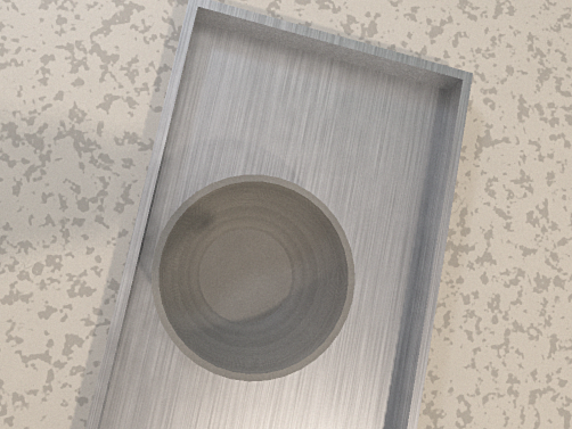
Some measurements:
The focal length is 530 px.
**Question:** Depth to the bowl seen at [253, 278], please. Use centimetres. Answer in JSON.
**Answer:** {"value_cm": 25.2}

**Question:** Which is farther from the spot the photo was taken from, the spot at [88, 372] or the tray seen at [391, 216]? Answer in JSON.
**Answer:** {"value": "tray seen at [391, 216]"}

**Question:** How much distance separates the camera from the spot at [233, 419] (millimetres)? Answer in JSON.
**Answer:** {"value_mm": 247}

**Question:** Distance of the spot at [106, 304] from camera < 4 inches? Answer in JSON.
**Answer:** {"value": false}

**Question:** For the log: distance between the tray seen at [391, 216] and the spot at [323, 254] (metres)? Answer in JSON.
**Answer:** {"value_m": 0.050}

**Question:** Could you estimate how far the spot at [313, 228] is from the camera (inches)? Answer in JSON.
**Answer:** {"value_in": 9.6}

